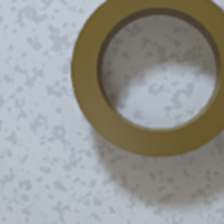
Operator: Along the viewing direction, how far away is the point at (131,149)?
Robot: 23.8 centimetres
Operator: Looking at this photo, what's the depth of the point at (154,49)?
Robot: 25.8 centimetres
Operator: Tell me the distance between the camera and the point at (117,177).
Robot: 26.4 centimetres
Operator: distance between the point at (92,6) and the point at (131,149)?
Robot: 10.1 centimetres
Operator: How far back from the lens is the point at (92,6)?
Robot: 26.2 centimetres
